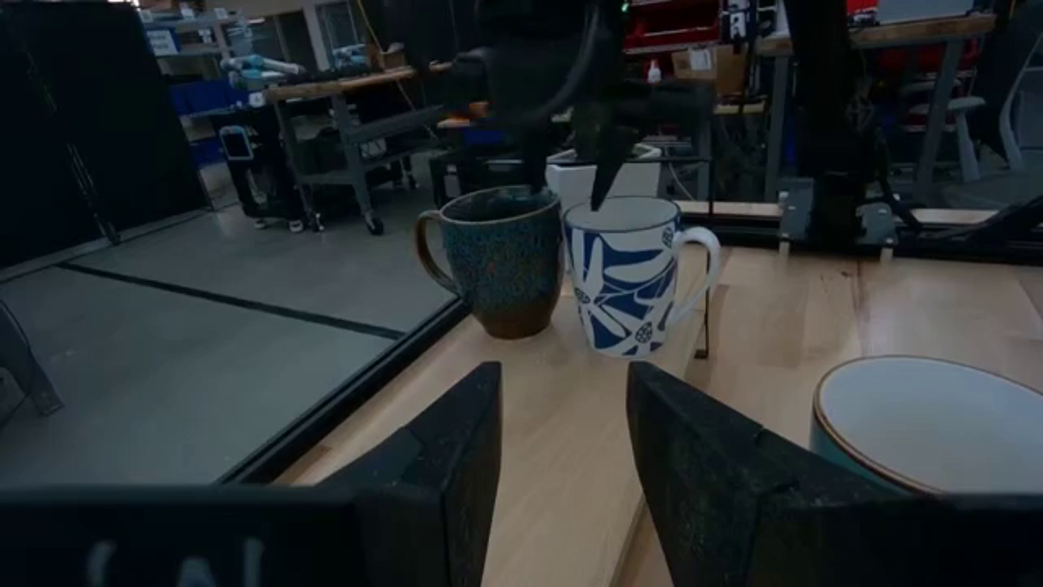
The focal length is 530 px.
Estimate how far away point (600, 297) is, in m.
0.393
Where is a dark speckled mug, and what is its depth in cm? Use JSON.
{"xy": [501, 260], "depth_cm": 40.6}
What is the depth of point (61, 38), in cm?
359.2
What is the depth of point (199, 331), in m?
2.577
